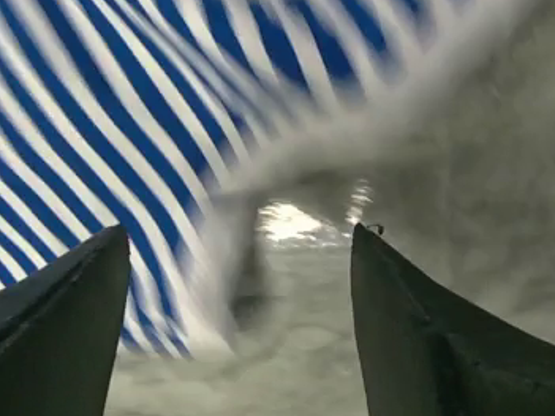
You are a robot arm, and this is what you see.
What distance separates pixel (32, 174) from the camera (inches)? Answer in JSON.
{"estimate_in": 7.8}

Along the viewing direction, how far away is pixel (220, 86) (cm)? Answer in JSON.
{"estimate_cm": 16.1}

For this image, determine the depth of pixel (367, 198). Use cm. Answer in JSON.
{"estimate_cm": 15.7}

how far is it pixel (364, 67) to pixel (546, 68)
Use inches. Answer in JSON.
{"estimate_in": 1.6}

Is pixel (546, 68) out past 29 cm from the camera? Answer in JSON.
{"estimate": false}

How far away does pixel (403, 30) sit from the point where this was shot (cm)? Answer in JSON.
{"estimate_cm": 13.9}

